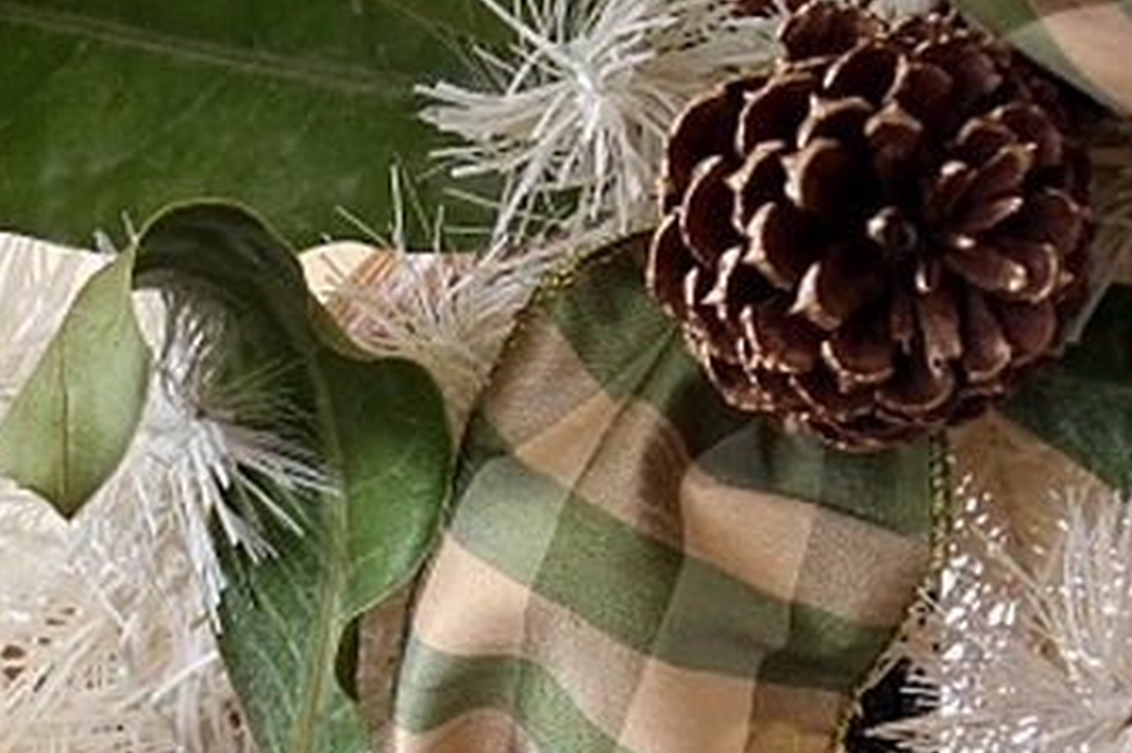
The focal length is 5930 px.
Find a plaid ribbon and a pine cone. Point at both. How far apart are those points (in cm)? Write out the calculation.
Plaid ribbon: pixel (623, 704), depth ≈ 85.1 cm
Pine cone: pixel (873, 227), depth ≈ 81.3 cm
Gap across the image ≈ 7.1 cm
Depth gap = 85.1 − 81.3 = 3.8 cm
Total distance = √(gap across the image² + depth gap²) = √(7.1² + 3.8²) = 8.1 cm
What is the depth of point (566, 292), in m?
0.861
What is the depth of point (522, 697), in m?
0.861
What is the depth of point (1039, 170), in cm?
82.1
